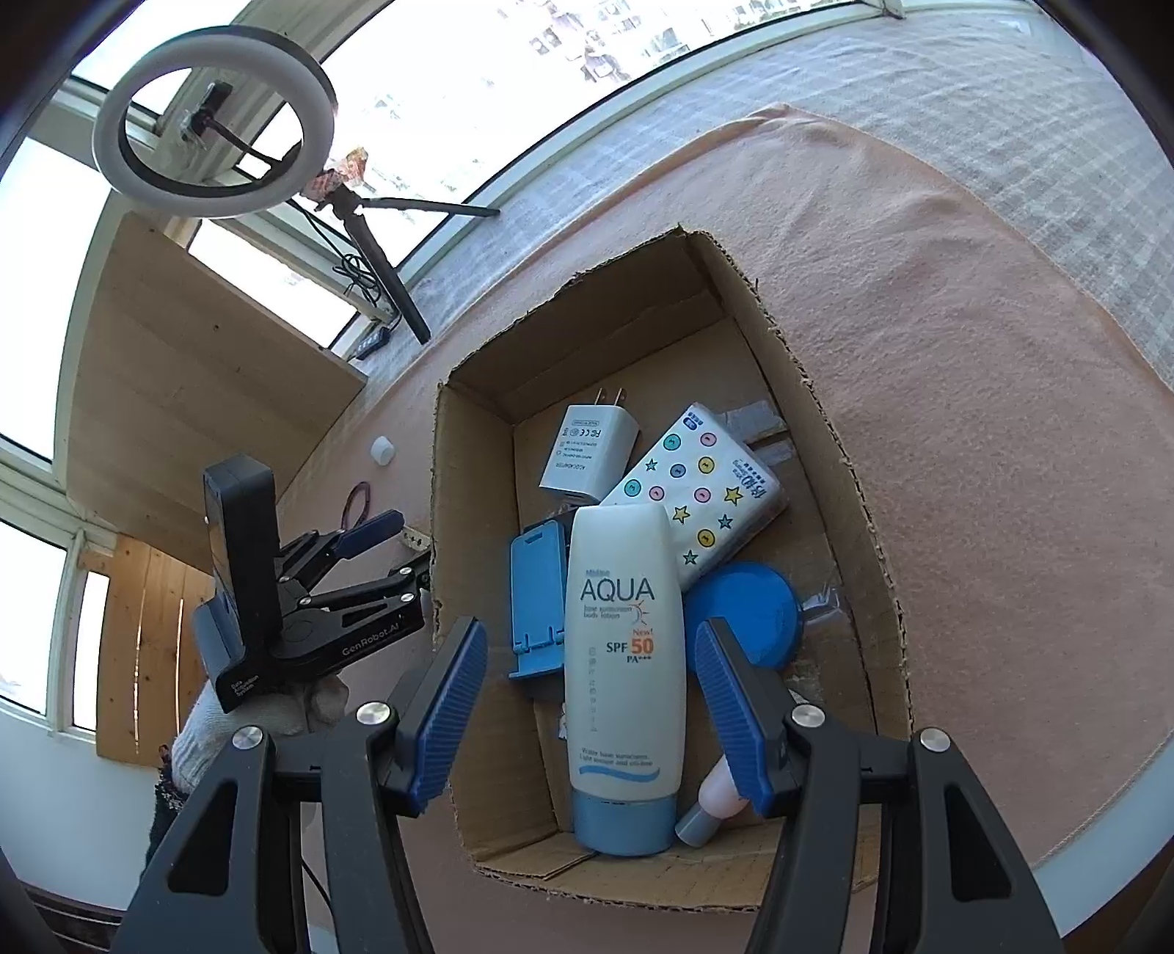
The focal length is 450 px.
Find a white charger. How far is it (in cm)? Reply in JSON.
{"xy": [596, 435], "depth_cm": 21.2}
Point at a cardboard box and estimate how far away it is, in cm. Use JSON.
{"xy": [666, 323], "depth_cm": 22.8}
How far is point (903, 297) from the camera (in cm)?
17.1
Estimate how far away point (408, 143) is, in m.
0.387
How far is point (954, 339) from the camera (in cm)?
15.2
